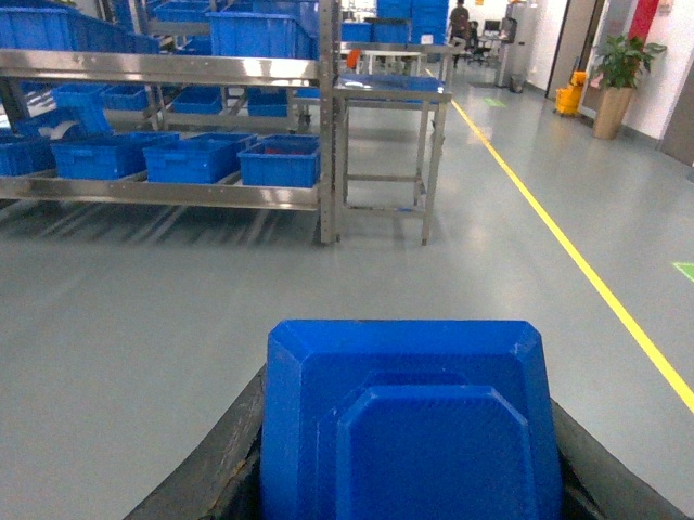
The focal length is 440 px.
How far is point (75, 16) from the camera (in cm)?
172.6
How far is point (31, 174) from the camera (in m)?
2.081
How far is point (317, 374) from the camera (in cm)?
6.4
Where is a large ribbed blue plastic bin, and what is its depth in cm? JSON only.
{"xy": [478, 436], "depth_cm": 6.2}
